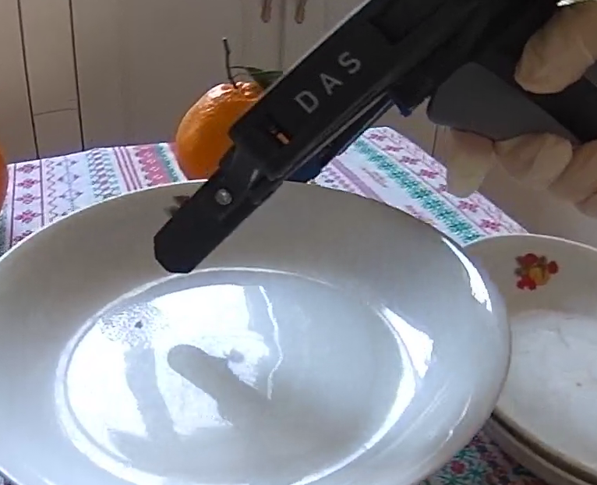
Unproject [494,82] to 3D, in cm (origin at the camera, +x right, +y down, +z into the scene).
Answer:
(6.7, -5.6, 18.7)

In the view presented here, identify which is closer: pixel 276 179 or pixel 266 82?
pixel 276 179

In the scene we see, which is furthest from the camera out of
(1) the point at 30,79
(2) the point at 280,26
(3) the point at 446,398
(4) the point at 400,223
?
(2) the point at 280,26

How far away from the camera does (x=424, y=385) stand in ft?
0.56

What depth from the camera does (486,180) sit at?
3.795ft

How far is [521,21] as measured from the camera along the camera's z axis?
0.18 meters

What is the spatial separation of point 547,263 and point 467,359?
18.2cm

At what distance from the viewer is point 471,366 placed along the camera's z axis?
0.15 m

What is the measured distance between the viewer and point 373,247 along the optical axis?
0.22 meters

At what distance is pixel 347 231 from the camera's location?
225 mm

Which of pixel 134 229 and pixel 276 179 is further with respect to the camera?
pixel 134 229

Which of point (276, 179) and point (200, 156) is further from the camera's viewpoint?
point (200, 156)

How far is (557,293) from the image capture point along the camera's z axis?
308mm

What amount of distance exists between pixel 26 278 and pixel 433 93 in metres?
0.15

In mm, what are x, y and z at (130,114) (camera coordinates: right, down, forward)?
(-299, -242, 1022)

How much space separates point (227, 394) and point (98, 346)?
49 millimetres

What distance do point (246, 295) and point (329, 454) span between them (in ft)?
0.25

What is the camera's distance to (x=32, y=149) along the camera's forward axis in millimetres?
976

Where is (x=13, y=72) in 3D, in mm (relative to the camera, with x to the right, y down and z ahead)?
(-476, -314, 896)

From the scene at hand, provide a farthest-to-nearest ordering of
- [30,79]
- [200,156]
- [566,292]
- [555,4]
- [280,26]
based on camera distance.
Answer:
[280,26]
[30,79]
[200,156]
[566,292]
[555,4]

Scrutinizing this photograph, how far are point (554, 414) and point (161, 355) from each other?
0.569 ft

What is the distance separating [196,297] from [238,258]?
0.089ft

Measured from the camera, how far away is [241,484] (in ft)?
0.47
